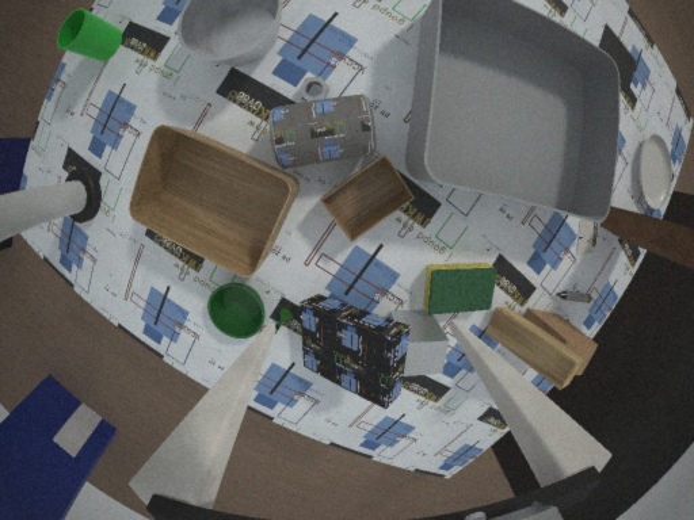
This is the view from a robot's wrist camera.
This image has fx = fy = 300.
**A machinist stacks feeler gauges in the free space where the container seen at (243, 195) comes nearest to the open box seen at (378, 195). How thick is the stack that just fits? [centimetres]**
3

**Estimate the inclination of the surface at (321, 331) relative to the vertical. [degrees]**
50

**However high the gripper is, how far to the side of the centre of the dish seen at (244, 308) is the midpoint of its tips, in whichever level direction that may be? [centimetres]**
19

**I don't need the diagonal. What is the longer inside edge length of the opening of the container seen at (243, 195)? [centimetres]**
18

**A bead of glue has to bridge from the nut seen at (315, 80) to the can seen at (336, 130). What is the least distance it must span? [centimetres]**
1

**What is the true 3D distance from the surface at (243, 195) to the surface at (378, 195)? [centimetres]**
18

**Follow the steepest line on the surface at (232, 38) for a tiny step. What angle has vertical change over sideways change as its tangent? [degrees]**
0

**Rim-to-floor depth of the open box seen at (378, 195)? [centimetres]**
4

